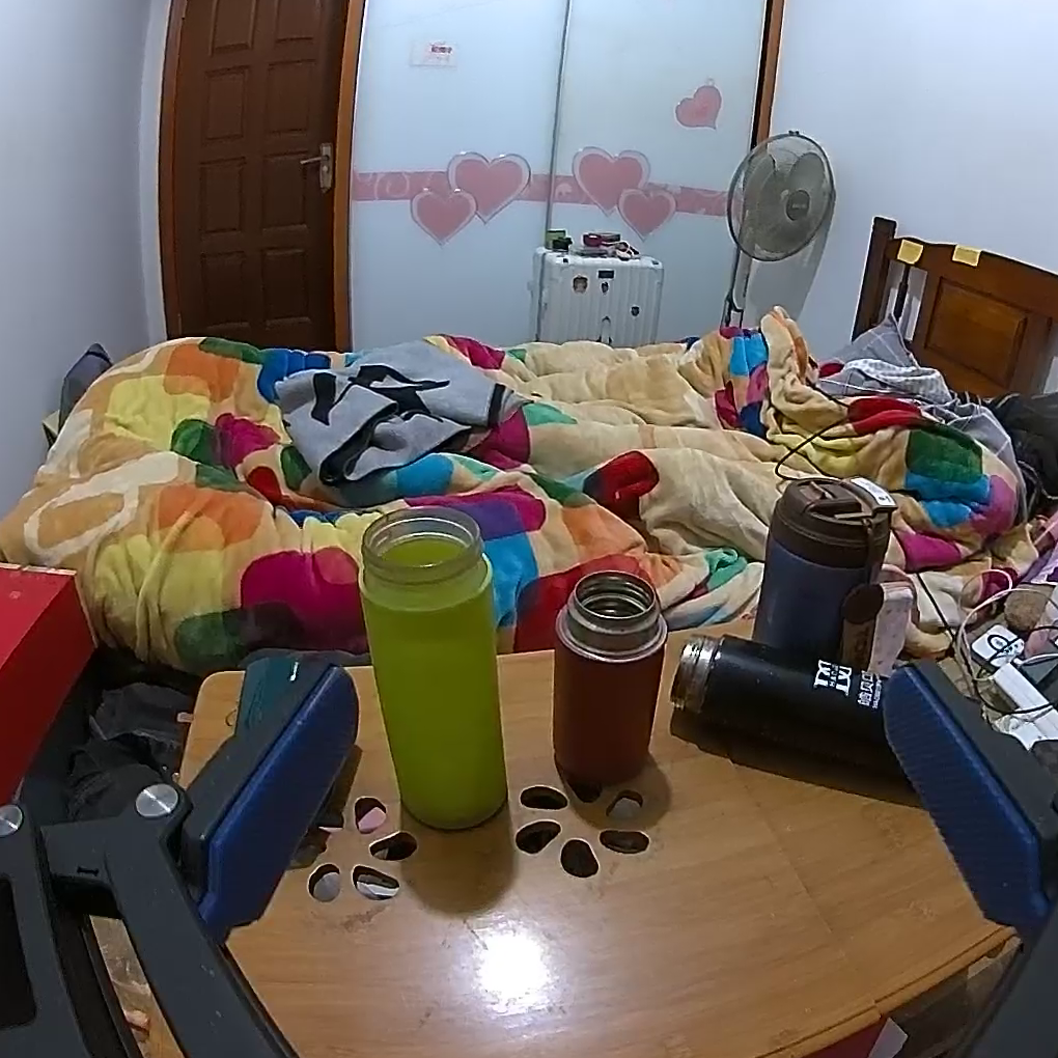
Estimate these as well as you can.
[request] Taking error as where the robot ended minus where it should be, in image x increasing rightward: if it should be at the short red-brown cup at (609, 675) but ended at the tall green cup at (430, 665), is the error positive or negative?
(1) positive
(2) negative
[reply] 2
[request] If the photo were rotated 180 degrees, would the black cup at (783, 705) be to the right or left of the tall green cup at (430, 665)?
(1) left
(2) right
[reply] 1
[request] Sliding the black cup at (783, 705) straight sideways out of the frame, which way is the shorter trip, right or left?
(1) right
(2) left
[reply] 1
